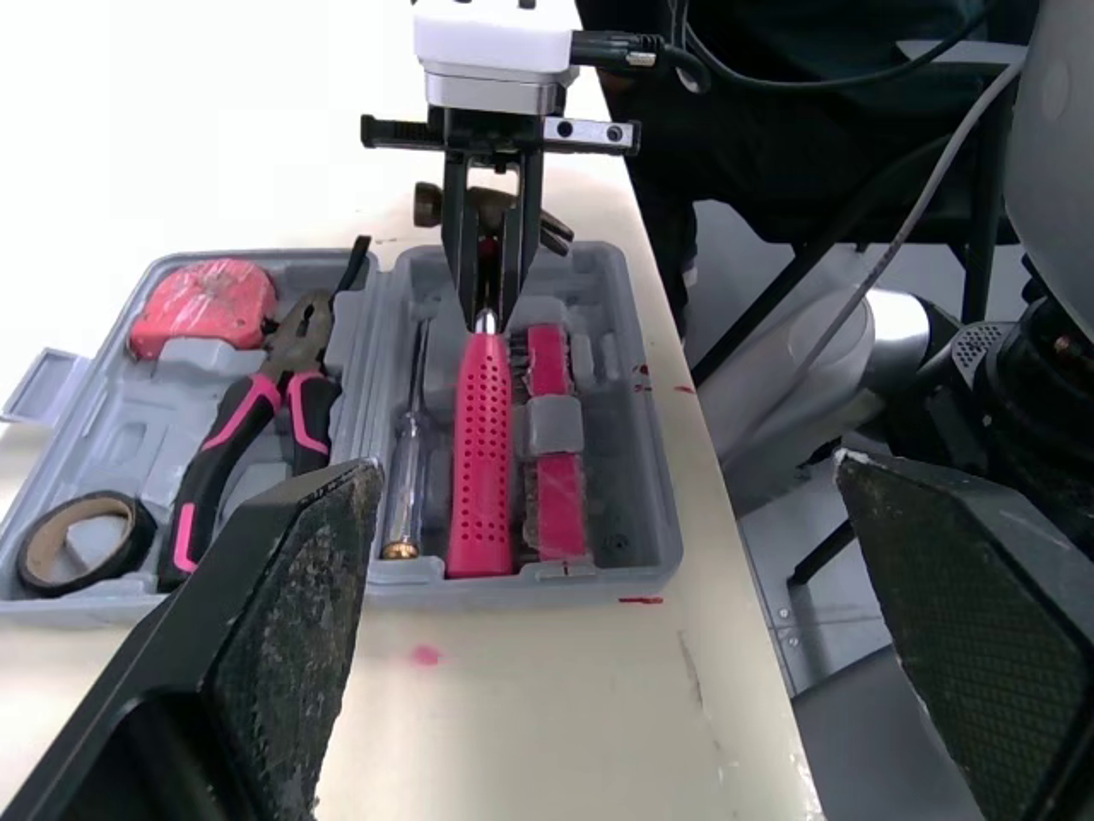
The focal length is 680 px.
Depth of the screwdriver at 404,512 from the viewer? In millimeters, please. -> Close to 249 millimeters.
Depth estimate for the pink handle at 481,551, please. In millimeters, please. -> 234 millimeters.
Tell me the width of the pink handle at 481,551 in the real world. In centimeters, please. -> About 2.1 centimeters, judging by the image.
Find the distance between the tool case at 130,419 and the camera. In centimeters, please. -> Roughly 27.6 centimeters from the viewpoint.
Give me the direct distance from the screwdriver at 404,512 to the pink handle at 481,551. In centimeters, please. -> I get 3.5 centimeters.
